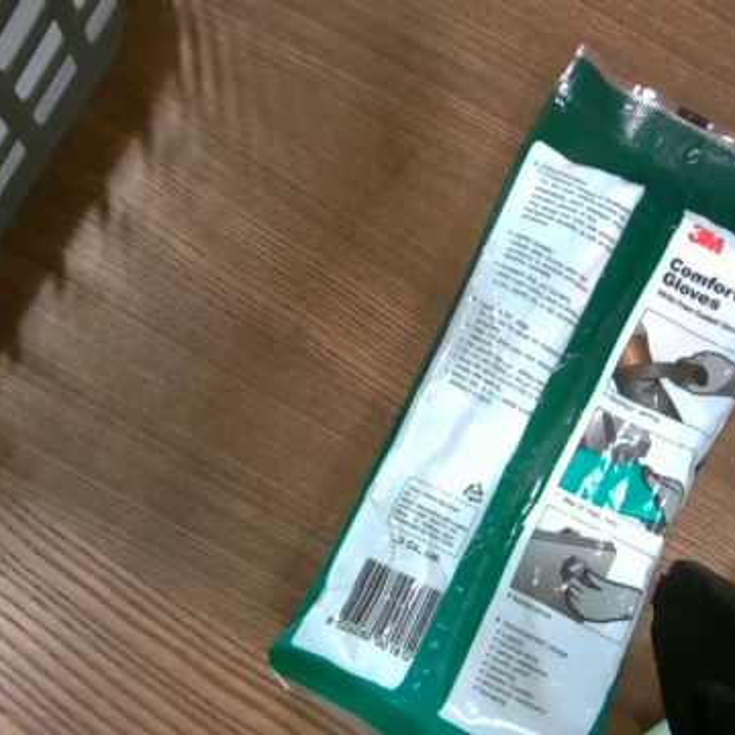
[request] What distance is the printed barcode from the camera at in inches? Round it. Tell me briefly.
[reply] Roughly 11 inches.
[request] Is the printed barcode sitting left or right of the fingertips? Answer in a sentence.
[reply] That's right.
[request] To line the hand up with the green pack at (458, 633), how far left or right, and how far up or down in inches? Round it. Answer in a sentence.
[reply] It needs 2 inches to the right and 6 inches down.
